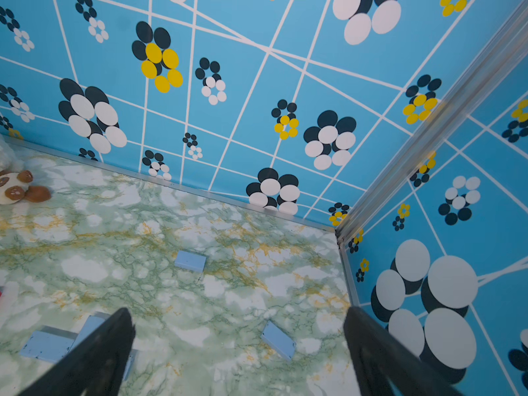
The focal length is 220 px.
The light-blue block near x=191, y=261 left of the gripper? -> Yep.
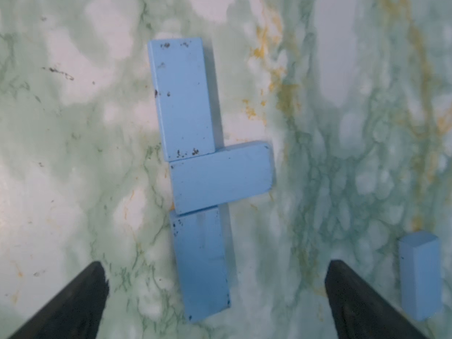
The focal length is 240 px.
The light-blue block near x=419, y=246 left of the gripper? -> Nope.
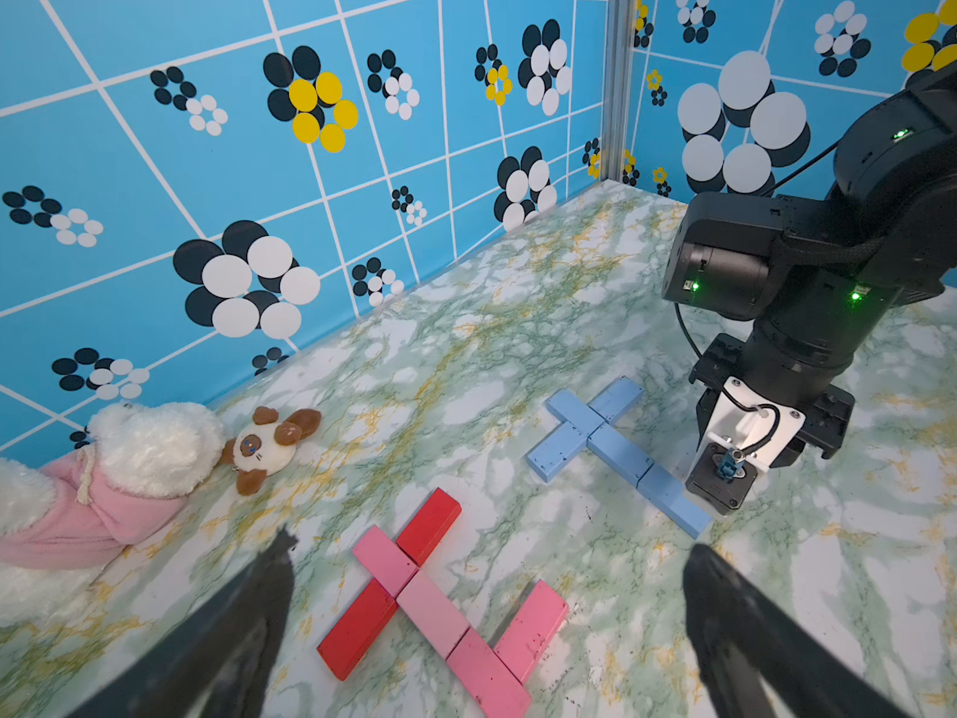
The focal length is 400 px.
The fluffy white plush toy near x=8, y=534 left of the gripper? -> Yep.
